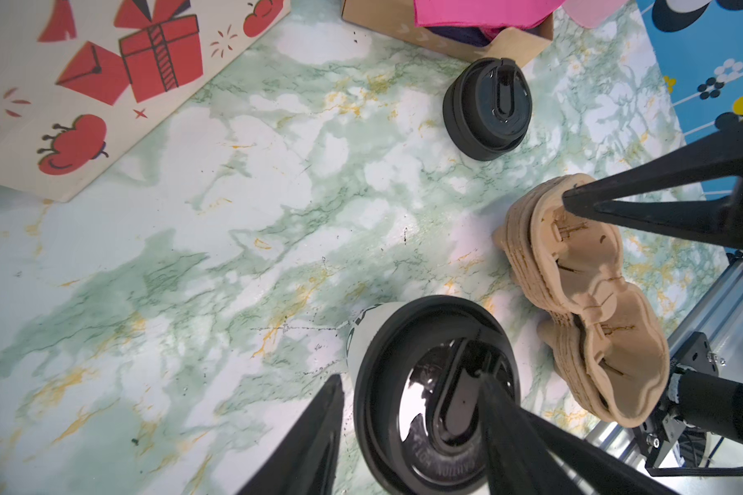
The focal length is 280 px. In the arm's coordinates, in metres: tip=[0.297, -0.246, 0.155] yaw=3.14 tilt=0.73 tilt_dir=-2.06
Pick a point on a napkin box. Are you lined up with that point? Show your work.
Napkin box: at (510, 43)
Spot straight below the gripper: (377, 362)
Offset right in the image ≈ 0.154 m
Offset up in the image ≈ 0.253 m
Image right, in the arm's axes = (cos(yaw), sin(yaw)) = (cos(3.14), sin(3.14)) = (-1.000, 0.002)
Image up, in the arm's axes = (-sin(yaw), cos(yaw)) = (-0.002, -1.000)
Move = offset right × image right + offset up × image up = 0.154 × (-1.000, 0.002) + 0.253 × (-0.002, -1.000) = (-0.155, -0.253) m
New position = tip + move = (0.297, -0.246) + (-0.155, -0.253) = (0.142, -0.499) m
Distance to move = √((-0.155)² + (-0.253)²) = 0.297 m
Lined up (within 0.02 m)? 0.297 ≥ 0.02, so no
